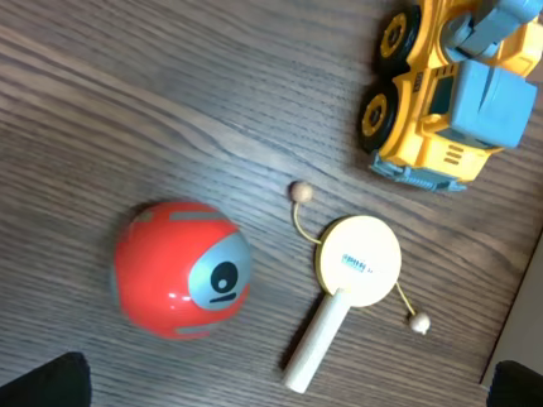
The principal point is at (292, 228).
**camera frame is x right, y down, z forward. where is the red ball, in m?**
(-0.041, 0.011, 0.153)

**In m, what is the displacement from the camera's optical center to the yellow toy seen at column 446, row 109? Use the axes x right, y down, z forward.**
(0.066, -0.051, 0.176)

